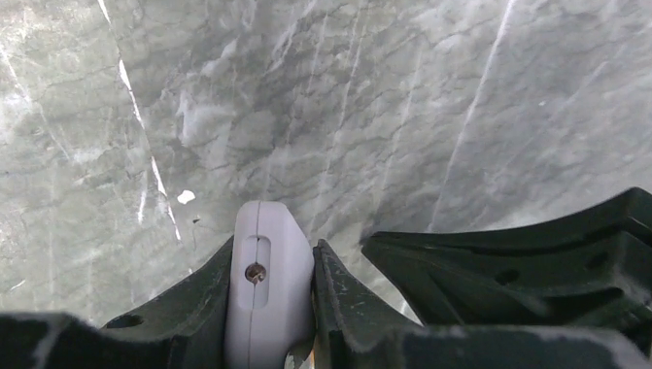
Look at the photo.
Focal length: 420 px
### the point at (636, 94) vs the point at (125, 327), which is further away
The point at (636, 94).

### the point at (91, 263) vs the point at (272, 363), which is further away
The point at (91, 263).

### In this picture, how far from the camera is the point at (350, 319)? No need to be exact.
0.08 metres.

